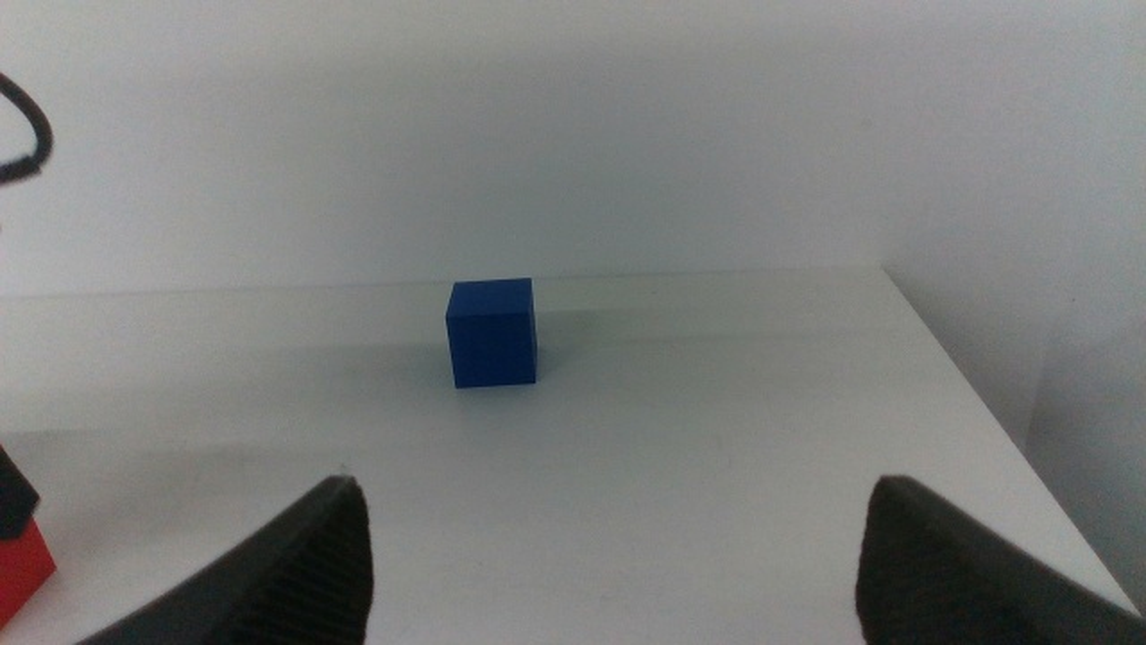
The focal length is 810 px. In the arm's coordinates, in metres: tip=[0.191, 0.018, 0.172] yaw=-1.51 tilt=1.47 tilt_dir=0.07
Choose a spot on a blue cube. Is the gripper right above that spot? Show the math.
Blue cube: at (491, 332)
Spot straight below the gripper: below the image
Error right in the image ≈ -0.062 m
Error up in the image ≈ 0.343 m
Image right, in the arm's axes = (cos(yaw), sin(yaw)) = (cos(-1.51), sin(-1.51)) = (0.061, -0.998)
Image up, in the arm's axes = (-sin(yaw), cos(yaw)) = (0.998, 0.061)
Move = error right · image right + error up · image up = -0.062 · (0.061, -0.998) + 0.343 · (0.998, 0.061) = (0.339, 0.083) m
New position = tip + move = (0.191, 0.018) + (0.339, 0.083) = (0.530, 0.101) m
Distance to move = √(0.339² + 0.083²) = 0.349 m
Lined up (within 0.02 m)? 0.349 ≥ 0.02, so no
